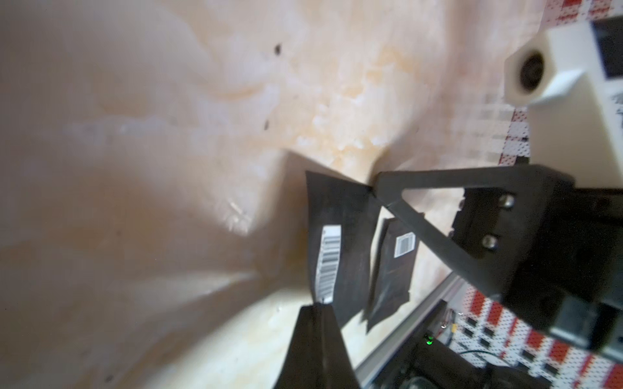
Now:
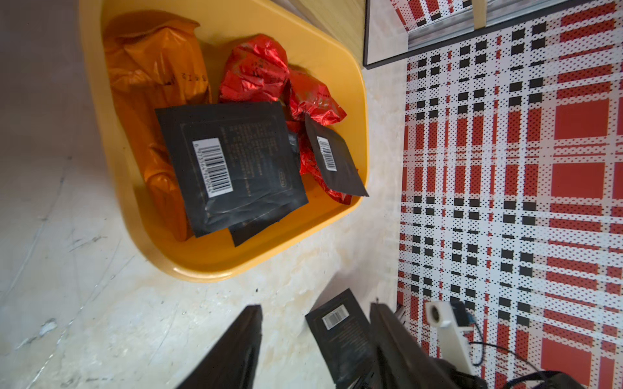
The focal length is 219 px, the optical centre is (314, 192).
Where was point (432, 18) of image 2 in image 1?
out of view
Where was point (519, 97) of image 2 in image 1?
out of view
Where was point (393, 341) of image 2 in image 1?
on the gripper
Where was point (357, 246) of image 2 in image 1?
[464, 120]
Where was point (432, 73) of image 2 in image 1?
out of view
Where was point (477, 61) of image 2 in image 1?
out of view
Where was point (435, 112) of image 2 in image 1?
out of view
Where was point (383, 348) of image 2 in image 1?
on the gripper
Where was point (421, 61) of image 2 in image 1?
out of view
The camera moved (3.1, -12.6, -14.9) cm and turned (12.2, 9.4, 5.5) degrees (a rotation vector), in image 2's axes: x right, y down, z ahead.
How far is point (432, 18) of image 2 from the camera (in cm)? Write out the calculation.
Match in image 1: out of view, so can't triangulate
Depth by eye ≈ 56.0 cm
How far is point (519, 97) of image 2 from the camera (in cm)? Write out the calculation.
Match in image 1: out of view, so can't triangulate
Depth by eye ≈ 50.1 cm
